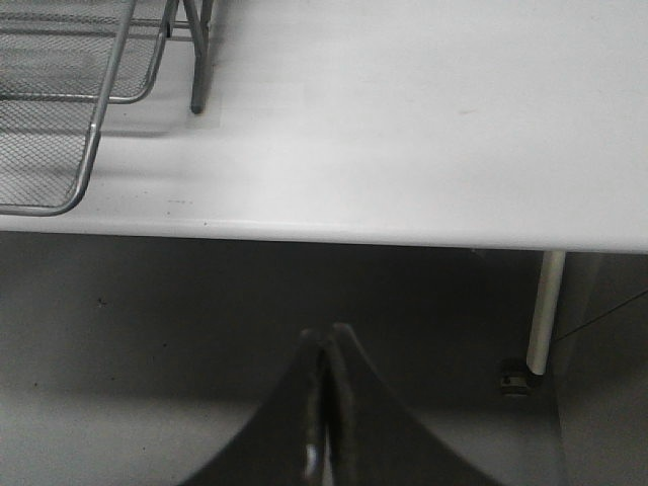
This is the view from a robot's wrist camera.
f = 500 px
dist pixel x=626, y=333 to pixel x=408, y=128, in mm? I'd say 485 mm.
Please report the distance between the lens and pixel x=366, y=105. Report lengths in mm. About 455 mm from the camera.
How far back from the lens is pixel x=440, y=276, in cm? Its depth is about 116.2 cm.
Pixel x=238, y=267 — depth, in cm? Its depth is about 118.2 cm.
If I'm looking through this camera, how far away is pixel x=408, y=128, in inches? 17.5 in or so.
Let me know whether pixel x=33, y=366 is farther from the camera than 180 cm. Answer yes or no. no
